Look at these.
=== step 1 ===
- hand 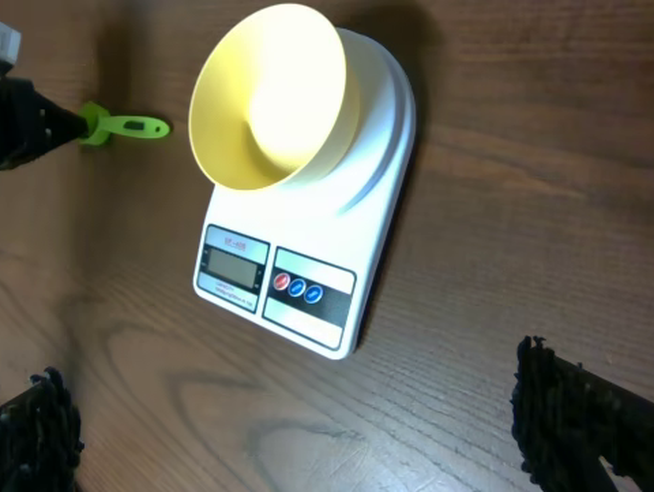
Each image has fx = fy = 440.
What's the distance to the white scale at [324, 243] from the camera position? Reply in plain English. It's about 30.4 centimeters away.
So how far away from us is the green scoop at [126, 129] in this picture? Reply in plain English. 44.2 centimeters or so.
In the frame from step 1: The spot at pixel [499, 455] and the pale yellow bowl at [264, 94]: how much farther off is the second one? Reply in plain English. The gap is 5.8 centimeters.
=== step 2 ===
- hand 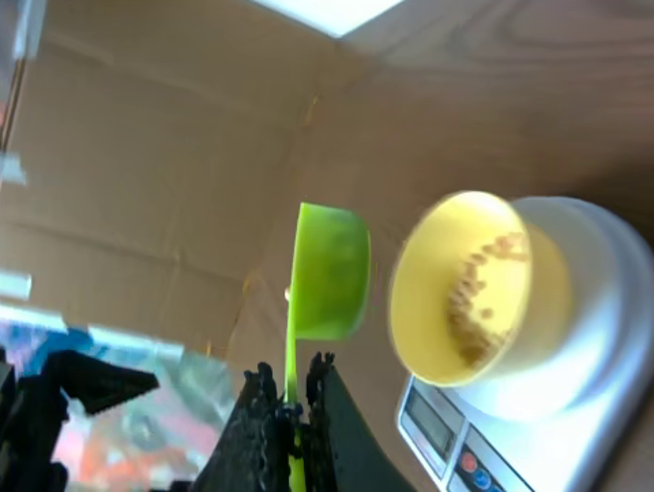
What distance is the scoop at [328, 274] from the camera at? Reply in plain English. Its depth is about 11.8 centimeters.
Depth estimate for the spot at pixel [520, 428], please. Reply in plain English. It's 27.7 centimeters away.
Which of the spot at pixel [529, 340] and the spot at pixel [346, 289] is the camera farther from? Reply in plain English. The spot at pixel [529, 340], it's more distant.
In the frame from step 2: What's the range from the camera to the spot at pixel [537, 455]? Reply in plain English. Looks like 26.4 centimeters.
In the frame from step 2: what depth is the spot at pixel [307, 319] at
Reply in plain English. Around 11.5 centimeters.
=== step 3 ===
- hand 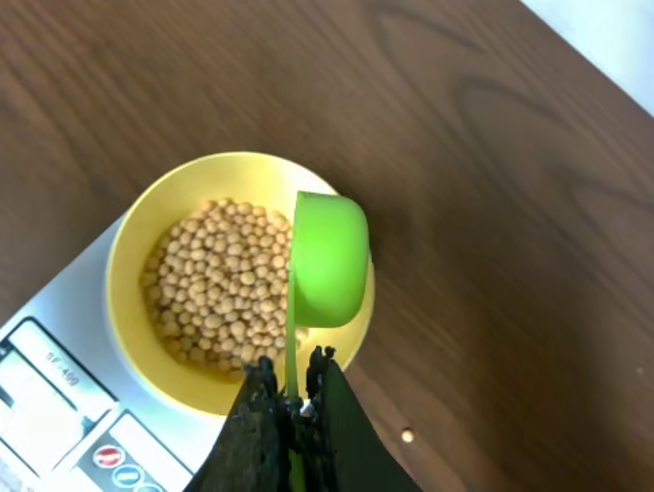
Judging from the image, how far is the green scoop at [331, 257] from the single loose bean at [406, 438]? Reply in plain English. Roughly 21.0 centimeters in a straight line.
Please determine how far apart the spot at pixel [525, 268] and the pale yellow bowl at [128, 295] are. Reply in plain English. 27.2 centimeters
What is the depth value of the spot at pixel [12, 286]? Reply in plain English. I'd say 24.1 centimeters.
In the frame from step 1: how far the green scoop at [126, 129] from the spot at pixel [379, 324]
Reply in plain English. approx 33.1 centimeters
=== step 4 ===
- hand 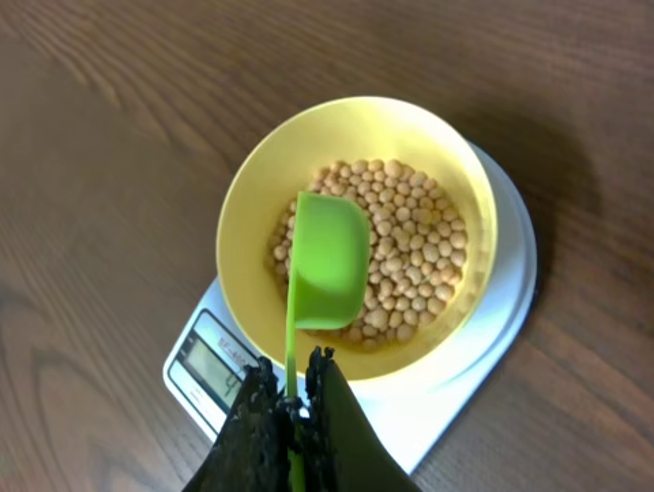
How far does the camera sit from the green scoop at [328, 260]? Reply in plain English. The camera is 11.8 centimeters from the green scoop at [328, 260].
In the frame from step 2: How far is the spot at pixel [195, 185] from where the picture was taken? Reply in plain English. Maybe 98.5 centimeters.
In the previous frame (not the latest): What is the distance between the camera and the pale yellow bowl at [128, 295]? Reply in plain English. 19.2 centimeters, roughly.
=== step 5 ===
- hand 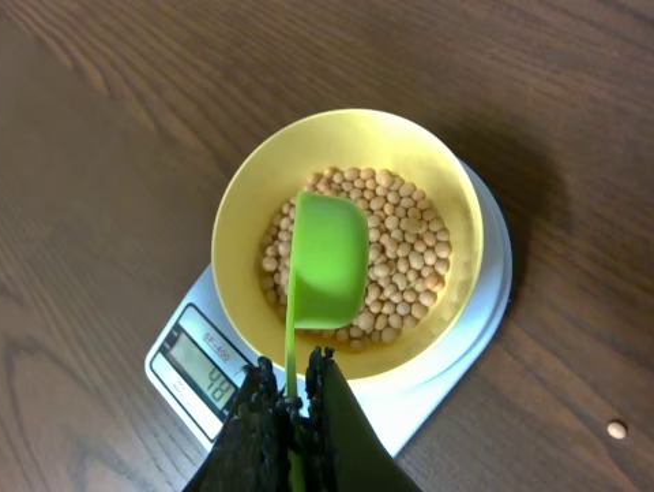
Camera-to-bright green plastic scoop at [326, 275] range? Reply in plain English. I'd say 11.9 centimeters.
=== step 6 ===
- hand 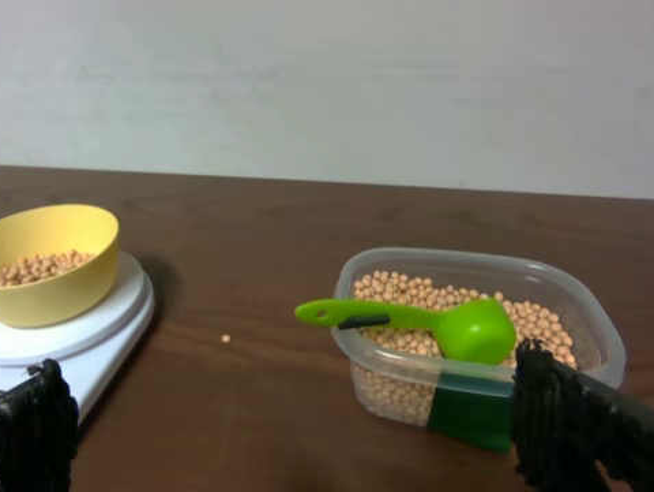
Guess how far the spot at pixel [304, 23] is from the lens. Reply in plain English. It's 52.6 centimeters away.
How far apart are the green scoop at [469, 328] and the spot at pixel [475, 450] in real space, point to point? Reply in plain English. I get 7.8 centimeters.
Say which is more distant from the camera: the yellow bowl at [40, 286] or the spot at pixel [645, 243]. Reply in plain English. The spot at pixel [645, 243] lies farther out.
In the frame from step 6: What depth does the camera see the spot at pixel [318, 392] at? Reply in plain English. 31.0 centimeters, roughly.
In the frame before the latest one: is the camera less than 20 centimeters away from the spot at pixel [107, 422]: no
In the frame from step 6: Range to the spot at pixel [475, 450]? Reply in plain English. About 27.9 centimeters from the camera.
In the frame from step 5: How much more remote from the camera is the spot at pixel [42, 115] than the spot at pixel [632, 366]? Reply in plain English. Looks like 15.7 centimeters.
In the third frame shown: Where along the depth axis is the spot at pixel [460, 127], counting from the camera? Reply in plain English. It's 34.4 centimeters away.
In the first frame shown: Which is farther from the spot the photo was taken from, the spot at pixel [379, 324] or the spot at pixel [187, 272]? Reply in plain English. The spot at pixel [187, 272] is further away.
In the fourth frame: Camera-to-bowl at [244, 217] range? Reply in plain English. Approximately 21.4 centimeters.
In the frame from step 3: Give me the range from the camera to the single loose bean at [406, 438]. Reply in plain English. Somewhere near 28.7 centimeters.
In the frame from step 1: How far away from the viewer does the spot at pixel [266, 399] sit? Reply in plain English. I'd say 33.7 centimeters.
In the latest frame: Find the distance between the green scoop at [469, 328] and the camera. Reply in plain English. Roughly 26.6 centimeters from the viewpoint.
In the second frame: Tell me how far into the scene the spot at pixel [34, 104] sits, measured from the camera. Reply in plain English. Close to 84.7 centimeters.
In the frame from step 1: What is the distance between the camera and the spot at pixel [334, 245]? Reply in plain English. Approximately 30.0 centimeters.
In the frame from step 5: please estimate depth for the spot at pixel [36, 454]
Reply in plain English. Looks like 31.2 centimeters.
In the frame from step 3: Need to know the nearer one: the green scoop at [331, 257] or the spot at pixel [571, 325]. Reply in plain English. The green scoop at [331, 257] is the nearer one.
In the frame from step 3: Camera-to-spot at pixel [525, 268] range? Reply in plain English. Around 33.5 centimeters.
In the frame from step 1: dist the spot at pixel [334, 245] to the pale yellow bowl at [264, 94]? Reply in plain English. About 12.2 centimeters, straight-line.
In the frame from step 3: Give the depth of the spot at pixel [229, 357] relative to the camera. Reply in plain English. 22.1 centimeters, roughly.
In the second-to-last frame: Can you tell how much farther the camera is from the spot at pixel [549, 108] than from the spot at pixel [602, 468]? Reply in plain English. My estimate is 4.0 centimeters.
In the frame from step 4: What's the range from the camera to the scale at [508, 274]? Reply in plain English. Approximately 20.2 centimeters.
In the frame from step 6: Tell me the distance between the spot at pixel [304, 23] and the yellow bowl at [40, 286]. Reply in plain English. Estimated: 42.0 centimeters.
